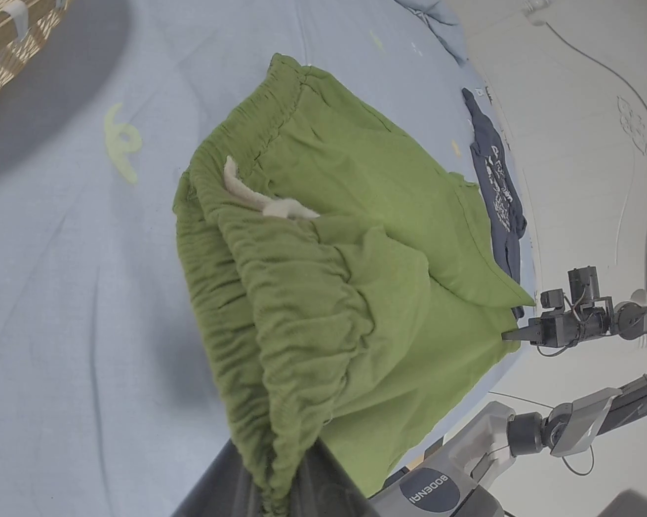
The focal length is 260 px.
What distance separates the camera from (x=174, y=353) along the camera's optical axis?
4.49 inches

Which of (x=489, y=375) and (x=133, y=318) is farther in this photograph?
(x=489, y=375)

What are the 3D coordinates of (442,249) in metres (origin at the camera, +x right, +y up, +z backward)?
(0.129, 0.012, -0.272)

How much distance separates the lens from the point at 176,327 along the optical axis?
0.118m

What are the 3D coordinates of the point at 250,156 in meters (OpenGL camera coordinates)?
(-0.043, 0.064, -0.151)

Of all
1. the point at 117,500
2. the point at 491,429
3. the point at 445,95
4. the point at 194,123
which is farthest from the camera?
the point at 445,95

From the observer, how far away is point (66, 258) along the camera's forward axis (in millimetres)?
87

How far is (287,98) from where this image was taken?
6.95 inches

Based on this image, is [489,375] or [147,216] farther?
[489,375]

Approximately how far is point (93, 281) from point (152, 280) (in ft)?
0.102

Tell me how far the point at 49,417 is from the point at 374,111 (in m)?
0.337

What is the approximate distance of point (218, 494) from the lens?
0.045 metres

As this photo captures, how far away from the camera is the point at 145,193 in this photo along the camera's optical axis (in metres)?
0.119

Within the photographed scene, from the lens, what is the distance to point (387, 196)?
0.219 m

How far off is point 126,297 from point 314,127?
6.88 inches

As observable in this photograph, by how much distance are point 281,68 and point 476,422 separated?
58.9 centimetres

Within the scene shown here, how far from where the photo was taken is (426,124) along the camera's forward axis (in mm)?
376

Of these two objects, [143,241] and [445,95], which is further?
[445,95]

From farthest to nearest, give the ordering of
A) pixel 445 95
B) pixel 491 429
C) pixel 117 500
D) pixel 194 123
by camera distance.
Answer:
pixel 445 95, pixel 491 429, pixel 194 123, pixel 117 500

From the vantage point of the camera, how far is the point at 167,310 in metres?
0.117

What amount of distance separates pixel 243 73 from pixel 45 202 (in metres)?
0.167

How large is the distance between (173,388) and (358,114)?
0.260 m

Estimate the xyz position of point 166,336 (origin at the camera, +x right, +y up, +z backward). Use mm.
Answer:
(-82, -40, -113)
